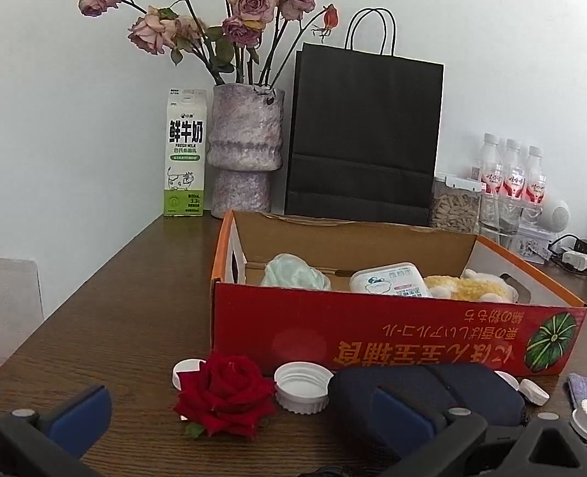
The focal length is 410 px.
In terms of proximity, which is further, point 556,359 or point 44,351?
point 556,359

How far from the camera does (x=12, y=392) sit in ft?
0.71

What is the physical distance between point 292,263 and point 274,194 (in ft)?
1.54

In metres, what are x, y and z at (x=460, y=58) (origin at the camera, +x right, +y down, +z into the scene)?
(0.354, -0.380, 0.749)

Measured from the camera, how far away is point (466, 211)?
0.72 metres

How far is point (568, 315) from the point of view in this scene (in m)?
0.29

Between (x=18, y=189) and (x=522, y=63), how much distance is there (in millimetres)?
1173

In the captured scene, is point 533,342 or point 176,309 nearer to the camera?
point 533,342

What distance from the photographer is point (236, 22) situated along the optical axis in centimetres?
54.0

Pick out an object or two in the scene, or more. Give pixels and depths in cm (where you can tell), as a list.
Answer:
- red rose (225, 395): 21.5 cm
- dark zip case (426, 395)

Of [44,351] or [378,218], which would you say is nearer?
[44,351]

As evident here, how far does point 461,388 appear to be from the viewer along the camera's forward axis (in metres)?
0.23

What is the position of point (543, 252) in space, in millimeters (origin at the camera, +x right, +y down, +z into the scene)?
(504, 13, 712)

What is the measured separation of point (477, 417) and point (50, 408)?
245mm

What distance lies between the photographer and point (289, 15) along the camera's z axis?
22.79 inches

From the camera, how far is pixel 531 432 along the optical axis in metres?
0.08

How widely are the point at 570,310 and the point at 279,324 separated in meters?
0.25

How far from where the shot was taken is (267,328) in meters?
0.27
